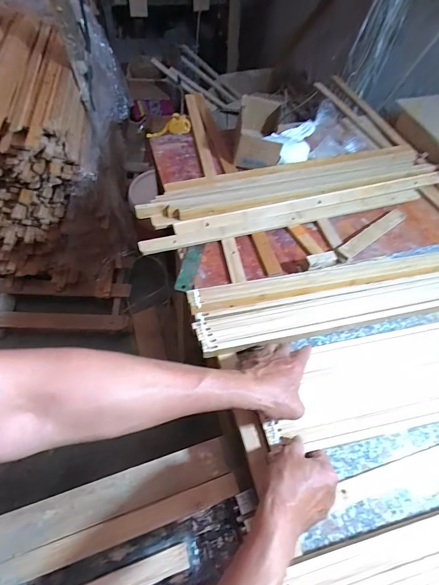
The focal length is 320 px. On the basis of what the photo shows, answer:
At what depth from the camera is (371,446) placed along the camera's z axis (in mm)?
488

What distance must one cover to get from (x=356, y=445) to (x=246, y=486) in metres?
0.184

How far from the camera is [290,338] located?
0.549 meters

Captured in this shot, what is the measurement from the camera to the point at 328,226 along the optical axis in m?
0.716

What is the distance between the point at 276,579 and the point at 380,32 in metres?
1.459

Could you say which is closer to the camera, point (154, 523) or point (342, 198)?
point (154, 523)

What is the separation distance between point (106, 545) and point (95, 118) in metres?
1.210

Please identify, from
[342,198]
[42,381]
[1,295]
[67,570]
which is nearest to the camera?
[42,381]

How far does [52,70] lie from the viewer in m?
1.017

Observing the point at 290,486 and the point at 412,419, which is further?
the point at 412,419

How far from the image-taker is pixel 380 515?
1.444 feet

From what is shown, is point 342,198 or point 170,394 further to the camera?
point 342,198

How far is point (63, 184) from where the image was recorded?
1.076m

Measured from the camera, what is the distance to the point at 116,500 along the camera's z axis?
490 millimetres

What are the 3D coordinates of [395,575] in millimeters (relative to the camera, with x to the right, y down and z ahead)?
(205, 331, 376)

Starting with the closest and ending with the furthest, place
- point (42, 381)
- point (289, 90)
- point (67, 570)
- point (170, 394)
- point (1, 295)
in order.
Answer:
point (42, 381)
point (170, 394)
point (67, 570)
point (1, 295)
point (289, 90)

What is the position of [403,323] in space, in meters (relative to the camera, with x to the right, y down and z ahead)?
(0.349, 0.058, 0.608)

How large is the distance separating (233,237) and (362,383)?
0.371 meters

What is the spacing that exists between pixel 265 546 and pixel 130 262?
1.318 metres

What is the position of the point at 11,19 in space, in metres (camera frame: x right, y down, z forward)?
(-0.717, -0.945, 1.110)

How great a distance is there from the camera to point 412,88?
1032 millimetres

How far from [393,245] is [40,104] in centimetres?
104.6

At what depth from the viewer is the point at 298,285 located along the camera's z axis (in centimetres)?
58.8
